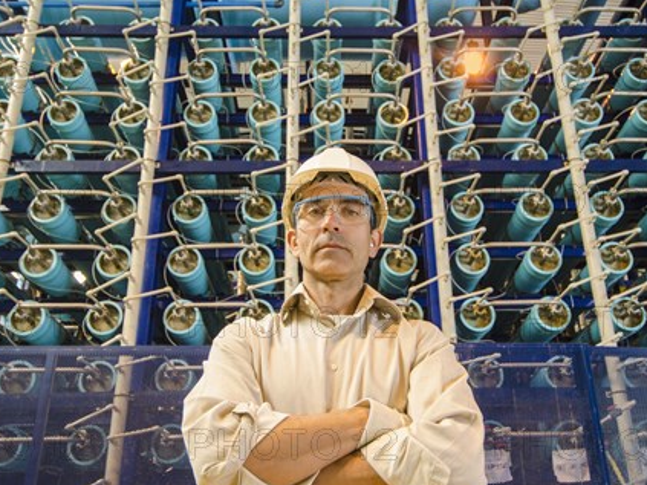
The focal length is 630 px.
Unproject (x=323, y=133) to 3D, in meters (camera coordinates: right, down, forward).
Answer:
(0.00, -0.58, 3.37)

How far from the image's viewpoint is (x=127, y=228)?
10.7 feet

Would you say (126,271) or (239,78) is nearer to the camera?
(126,271)

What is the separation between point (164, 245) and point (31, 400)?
1167 millimetres

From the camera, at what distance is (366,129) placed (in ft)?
14.0

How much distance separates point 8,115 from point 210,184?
1038mm

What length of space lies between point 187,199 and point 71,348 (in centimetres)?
123

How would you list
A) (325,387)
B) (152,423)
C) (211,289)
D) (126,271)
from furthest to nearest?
(211,289)
(126,271)
(152,423)
(325,387)

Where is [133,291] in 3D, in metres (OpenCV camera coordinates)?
(-0.83, 0.22, 2.80)

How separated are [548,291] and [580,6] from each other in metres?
1.71

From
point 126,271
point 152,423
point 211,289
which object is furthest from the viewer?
point 211,289

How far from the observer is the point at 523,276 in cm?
304

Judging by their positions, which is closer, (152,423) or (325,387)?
(325,387)

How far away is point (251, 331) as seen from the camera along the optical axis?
4.43 ft

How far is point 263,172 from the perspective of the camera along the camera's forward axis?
9.68ft

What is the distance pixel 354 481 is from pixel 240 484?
19 cm

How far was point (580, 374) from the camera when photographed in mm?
1989

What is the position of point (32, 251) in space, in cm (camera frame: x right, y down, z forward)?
(-137, 4, 300)

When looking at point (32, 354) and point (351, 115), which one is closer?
point (32, 354)

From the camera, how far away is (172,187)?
352 cm

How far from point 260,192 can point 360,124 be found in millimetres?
928

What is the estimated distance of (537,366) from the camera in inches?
79.1

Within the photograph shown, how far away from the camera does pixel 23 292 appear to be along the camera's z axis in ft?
11.8
